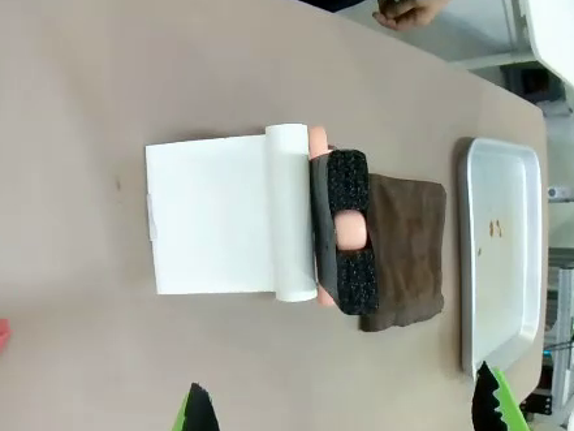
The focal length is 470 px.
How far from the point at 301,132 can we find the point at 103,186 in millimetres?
132

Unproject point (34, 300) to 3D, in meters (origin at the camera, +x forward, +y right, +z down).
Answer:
(0.259, -0.157, 0.048)

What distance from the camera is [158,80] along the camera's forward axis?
319 mm

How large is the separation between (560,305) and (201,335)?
198.6 centimetres

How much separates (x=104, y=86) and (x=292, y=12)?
0.195m

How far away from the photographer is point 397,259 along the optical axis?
1.620 ft

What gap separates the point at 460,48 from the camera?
232.9 cm

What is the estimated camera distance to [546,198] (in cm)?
88.9

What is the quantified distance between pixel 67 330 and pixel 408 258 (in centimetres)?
36.3

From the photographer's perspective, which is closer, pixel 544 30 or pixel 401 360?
pixel 401 360

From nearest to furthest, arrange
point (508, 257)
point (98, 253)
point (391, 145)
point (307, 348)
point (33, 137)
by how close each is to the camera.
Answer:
point (33, 137)
point (98, 253)
point (307, 348)
point (391, 145)
point (508, 257)

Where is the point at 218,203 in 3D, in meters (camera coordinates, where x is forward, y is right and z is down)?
(0.305, -0.045, -0.008)

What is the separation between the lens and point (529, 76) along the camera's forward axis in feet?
11.149

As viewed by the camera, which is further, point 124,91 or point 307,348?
point 307,348

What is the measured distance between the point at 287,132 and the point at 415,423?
44.5cm

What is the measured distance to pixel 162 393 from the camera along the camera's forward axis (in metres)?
0.317

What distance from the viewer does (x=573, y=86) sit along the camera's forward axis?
117.8cm

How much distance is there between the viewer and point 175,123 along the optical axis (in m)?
0.329

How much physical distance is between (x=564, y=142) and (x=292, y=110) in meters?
3.896

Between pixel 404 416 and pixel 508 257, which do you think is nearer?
pixel 404 416

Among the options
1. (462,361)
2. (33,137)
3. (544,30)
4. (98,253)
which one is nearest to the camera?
(33,137)

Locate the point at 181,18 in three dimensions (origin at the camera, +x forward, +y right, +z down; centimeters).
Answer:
(33.0, -8.0, -14.9)

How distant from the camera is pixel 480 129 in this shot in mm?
668
